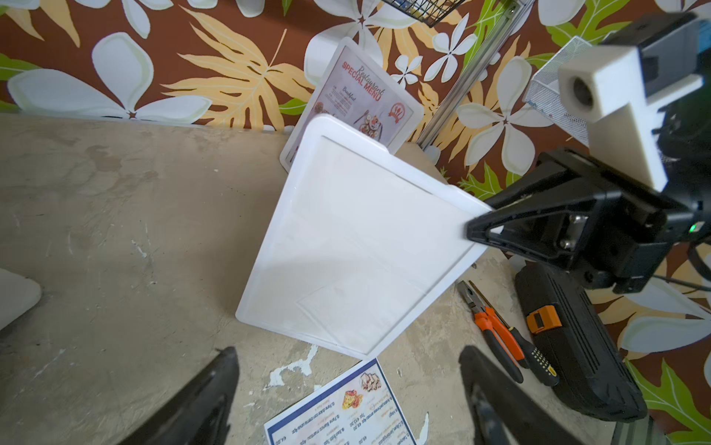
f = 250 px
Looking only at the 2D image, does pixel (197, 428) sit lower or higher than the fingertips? lower
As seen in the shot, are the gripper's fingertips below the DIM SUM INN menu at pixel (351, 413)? no
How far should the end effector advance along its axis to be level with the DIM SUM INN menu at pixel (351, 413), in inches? 3.7 in
